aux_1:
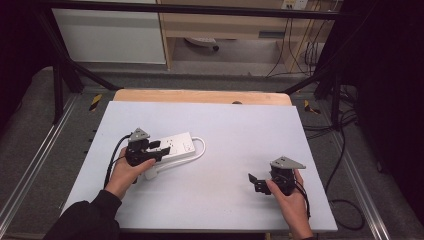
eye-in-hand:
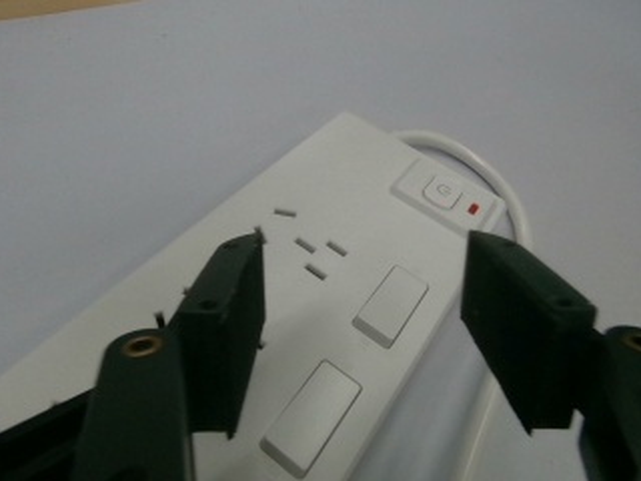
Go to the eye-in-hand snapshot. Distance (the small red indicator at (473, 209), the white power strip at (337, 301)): 7.1 centimeters
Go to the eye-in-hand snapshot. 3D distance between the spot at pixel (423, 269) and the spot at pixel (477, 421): 5.3 centimeters
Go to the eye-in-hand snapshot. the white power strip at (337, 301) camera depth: 13.8 centimeters
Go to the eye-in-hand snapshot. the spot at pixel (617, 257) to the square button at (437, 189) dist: 10.3 centimeters
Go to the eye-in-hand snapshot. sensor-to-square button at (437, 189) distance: 17.4 centimeters
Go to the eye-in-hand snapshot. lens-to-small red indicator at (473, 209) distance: 17.0 centimeters
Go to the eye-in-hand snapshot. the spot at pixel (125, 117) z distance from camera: 21.1 centimeters
